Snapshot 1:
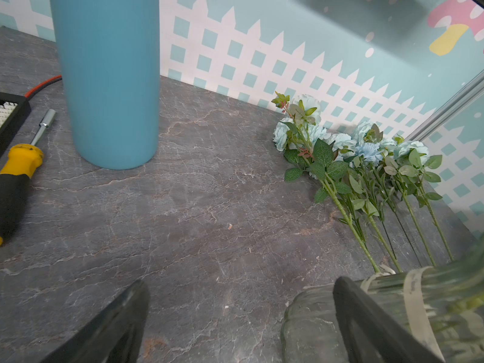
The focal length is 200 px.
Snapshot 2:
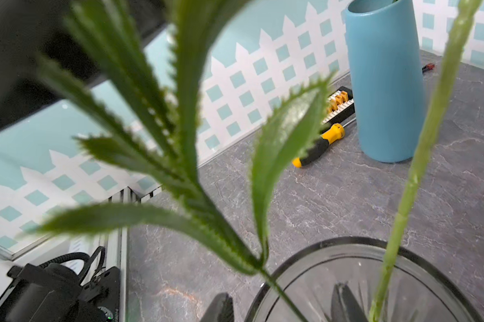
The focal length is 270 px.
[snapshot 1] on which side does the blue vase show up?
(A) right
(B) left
(B)
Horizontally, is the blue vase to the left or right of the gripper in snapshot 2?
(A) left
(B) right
(B)
